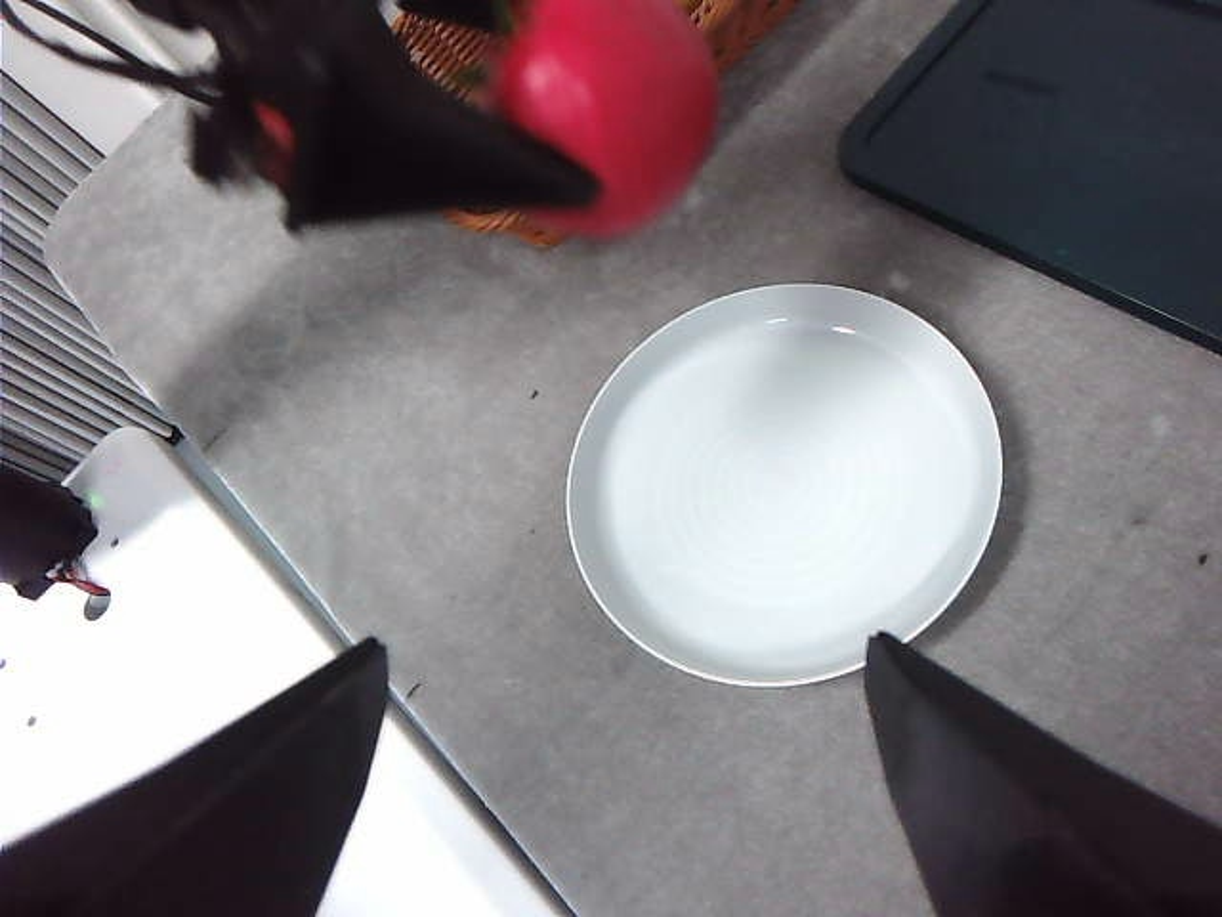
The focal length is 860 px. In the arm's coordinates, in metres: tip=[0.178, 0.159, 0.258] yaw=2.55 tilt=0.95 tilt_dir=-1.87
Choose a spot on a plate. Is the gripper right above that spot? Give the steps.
Plate: at (785, 480)
Going straight down, the gripper lands at: (866, 840)
Error right in the image ≈ -0.014 m
Error up in the image ≈ 0.144 m
Image right, in the arm's axes = (cos(yaw), sin(yaw)) = (cos(2.55), sin(2.55)) = (-0.830, 0.558)
Image up, in the arm's axes = (-sin(yaw), cos(yaw)) = (-0.558, -0.830)
Move = error right · image right + error up · image up = -0.014 · (-0.830, 0.558) + 0.144 · (-0.558, -0.830) = (-0.069, -0.127) m
Target = tip + move = (0.178, 0.159) + (-0.069, -0.127) = (0.109, 0.032) m
Distance to move = √((-0.069)² + (-0.127)²) = 0.145 m
Lined up (within 0.02 m)? 0.145 ≥ 0.02, so no
